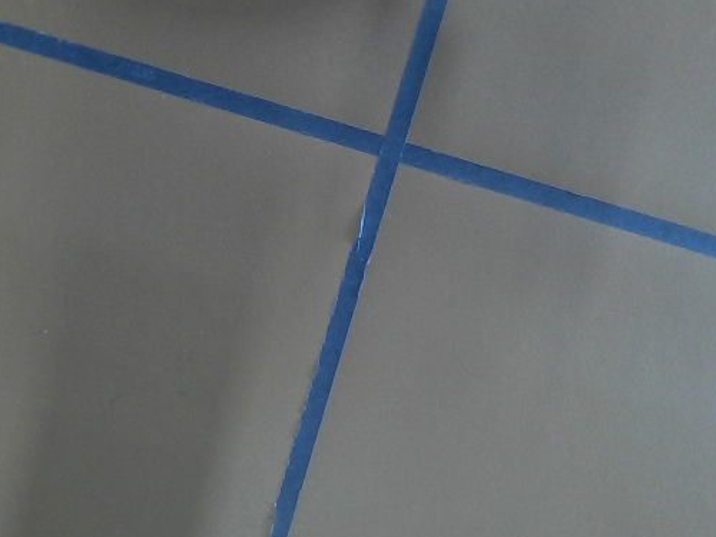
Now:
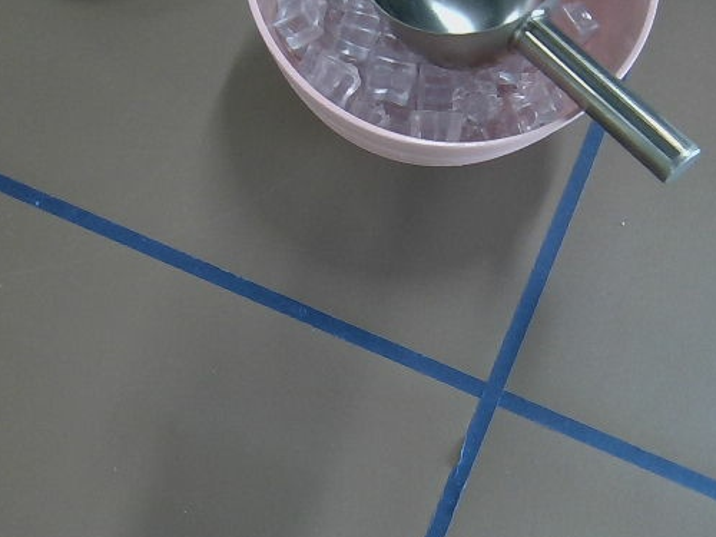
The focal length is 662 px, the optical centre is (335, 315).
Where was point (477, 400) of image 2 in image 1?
[375, 158]
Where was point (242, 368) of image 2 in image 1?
[85, 155]
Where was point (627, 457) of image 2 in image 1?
[559, 205]
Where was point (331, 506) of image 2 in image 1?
[215, 304]
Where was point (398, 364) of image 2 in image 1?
[275, 126]
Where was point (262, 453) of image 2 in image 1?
[125, 253]
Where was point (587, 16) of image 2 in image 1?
out of view
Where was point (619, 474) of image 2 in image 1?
[549, 226]
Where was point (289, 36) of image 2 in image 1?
out of view
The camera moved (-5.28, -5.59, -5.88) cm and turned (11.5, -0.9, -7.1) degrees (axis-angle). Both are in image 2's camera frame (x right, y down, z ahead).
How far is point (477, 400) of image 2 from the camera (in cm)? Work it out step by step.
Match in image 1: (375, 158)
Lens distortion: small
Corrected for the turn = (375, 158) rotated by (-11.5, 0.9, 7.1) degrees = (395, 300)
Shift in y = 300 - 400 = -100 px
Pixels from centre = 300 - 315 = -15 px
Depth = (focal length * move down - pixels from centre * move ahead) / shift = (662 * (-5.59) - (-15) * (-5.88)) / (-100) = (-3700.58 - 88.2) / (-100) = -3788.78 / (-100) = 37.9 cm
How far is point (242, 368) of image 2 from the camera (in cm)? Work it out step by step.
Match in image 1: (85, 155)
Lens distortion: small
Corrected for the turn = (85, 155) rotated by (-11.5, 0.9, 7.1) degrees = (117, 263)
Shift in x = 117 - 242 = -125 px
Pixels from centre = 117 - 335 = -218 px
Depth = (focal length * move right - pixels from centre * move ahead) / shift = (662 * (-5.28) - (-218) * (-5.88)) / (-125) = (-3495.36 - 1281.84) / (-125) = -4777.2 / (-125) = 38.2 cm
